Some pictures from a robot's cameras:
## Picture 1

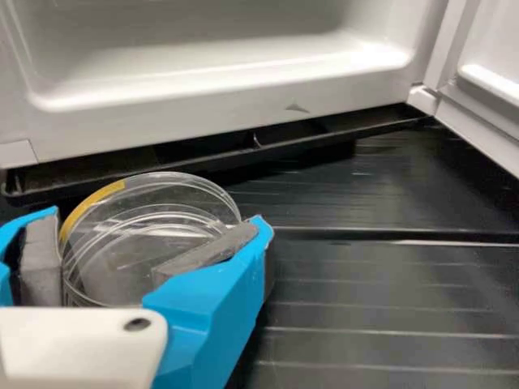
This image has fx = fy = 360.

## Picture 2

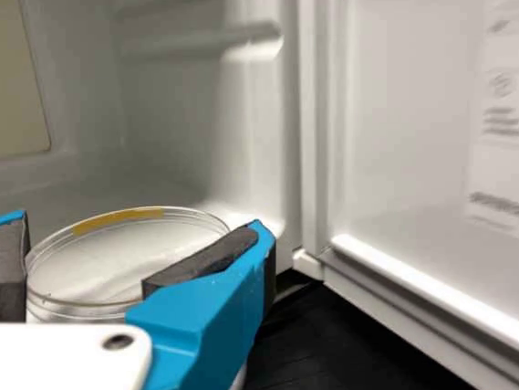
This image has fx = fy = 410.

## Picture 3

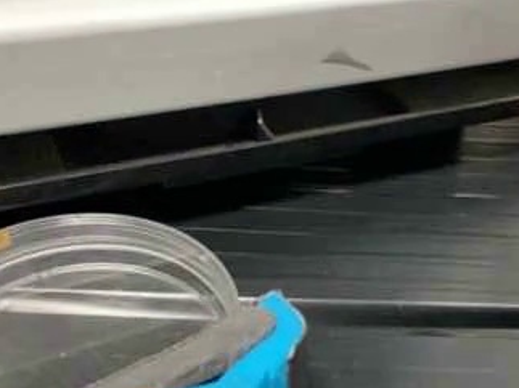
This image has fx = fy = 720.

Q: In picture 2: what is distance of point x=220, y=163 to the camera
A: Roughly 356 mm.
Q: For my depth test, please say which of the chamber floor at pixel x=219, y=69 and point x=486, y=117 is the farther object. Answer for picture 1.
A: The chamber floor at pixel x=219, y=69 is further away.
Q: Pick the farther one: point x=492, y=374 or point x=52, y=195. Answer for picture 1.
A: I'd go with point x=52, y=195.
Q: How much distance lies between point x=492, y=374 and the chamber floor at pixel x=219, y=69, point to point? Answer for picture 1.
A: Close to 253 mm.
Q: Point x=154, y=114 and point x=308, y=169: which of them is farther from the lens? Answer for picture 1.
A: Point x=308, y=169 is further.
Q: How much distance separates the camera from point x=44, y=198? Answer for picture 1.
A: About 237 mm from the camera.
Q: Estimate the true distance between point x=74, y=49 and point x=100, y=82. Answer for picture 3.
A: Looks like 14 mm.
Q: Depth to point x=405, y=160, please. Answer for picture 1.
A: About 315 mm from the camera.
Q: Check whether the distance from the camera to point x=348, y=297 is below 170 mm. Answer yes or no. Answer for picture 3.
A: No.
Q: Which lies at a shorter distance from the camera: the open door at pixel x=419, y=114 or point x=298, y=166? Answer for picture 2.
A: The open door at pixel x=419, y=114, by the look of it.
